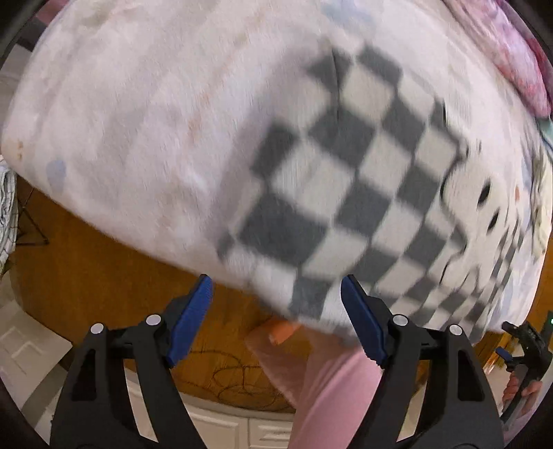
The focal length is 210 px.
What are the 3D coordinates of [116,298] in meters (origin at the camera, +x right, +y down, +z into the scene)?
(-0.755, 0.351, 0.745)

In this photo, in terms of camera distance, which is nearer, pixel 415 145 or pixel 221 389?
pixel 415 145

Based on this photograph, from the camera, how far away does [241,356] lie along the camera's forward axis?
0.856 m

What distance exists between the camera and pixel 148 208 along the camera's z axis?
190 mm

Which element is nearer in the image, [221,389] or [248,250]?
[248,250]

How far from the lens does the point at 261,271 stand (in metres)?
0.196

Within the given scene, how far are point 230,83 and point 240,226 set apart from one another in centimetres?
15.0

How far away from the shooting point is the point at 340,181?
181 mm

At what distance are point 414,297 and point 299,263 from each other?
0.166 metres

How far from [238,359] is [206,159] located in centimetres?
98.9

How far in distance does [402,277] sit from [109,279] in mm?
1071

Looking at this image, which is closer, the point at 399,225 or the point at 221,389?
the point at 399,225

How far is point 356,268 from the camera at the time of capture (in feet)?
0.678

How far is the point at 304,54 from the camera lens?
0.613 feet

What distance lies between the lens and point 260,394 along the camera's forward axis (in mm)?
935

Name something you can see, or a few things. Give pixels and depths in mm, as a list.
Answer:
- pale blanket (138, 121): 179 mm
- grey-and-white checkered garment (346, 193): 185 mm

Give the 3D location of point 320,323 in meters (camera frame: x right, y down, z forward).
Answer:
(0.049, 0.113, 0.220)

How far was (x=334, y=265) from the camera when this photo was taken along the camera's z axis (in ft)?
0.664
